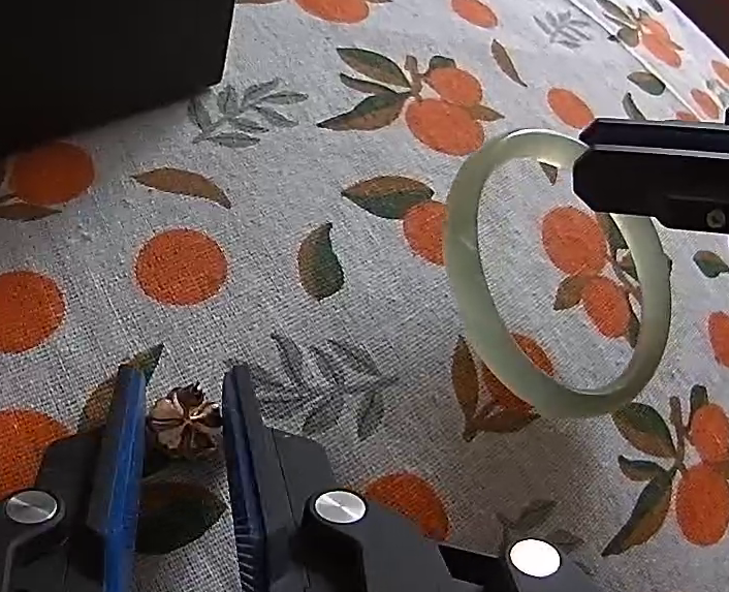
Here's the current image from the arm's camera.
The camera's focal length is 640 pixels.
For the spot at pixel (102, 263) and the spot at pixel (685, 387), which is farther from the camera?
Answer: Looks like the spot at pixel (685, 387).
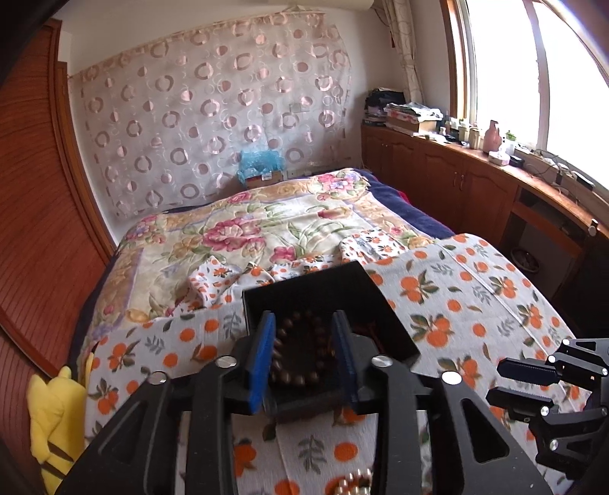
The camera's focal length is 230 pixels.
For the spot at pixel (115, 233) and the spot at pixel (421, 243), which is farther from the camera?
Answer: Looks like the spot at pixel (115, 233).
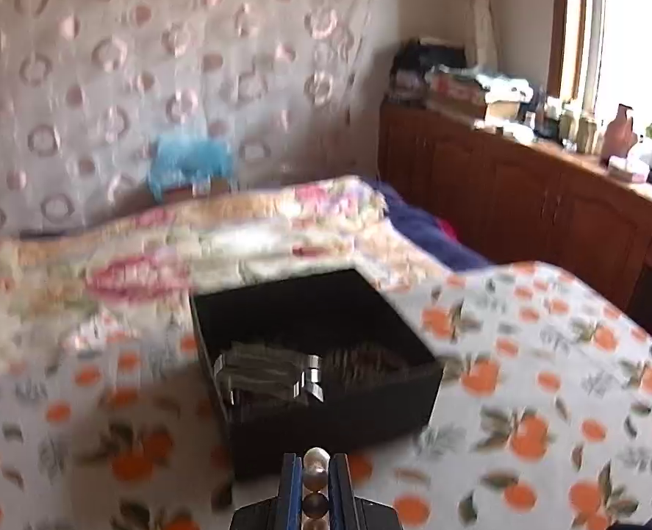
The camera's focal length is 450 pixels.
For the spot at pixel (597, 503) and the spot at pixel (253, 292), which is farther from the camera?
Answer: Looks like the spot at pixel (253, 292).
